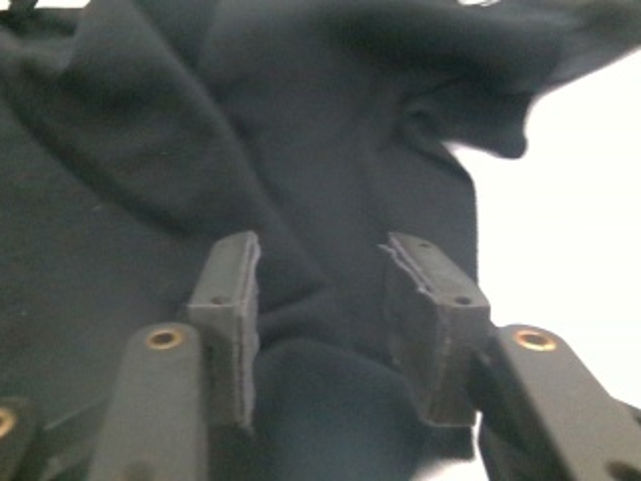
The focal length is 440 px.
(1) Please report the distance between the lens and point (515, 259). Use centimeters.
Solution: 20.6 centimeters
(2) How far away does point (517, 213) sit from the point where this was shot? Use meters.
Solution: 0.222 meters
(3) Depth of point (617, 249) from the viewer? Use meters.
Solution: 0.218 meters
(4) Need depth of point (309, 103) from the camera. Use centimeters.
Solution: 20.5 centimeters
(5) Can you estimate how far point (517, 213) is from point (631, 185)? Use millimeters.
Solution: 72 millimeters
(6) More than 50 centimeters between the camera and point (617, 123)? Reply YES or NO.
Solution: NO
